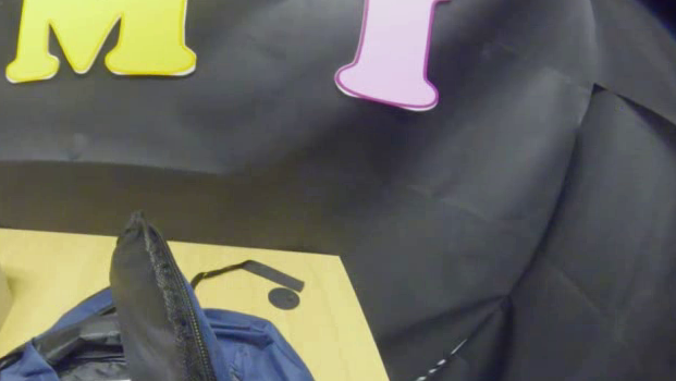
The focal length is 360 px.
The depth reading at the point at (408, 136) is 59.4 centimetres.
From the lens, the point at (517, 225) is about 68.5 centimetres away.
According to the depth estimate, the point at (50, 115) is 47.3 centimetres from the camera.
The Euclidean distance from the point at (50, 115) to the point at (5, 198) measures 22.5 centimetres.
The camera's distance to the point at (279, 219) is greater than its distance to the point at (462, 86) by 9.8 centimetres.
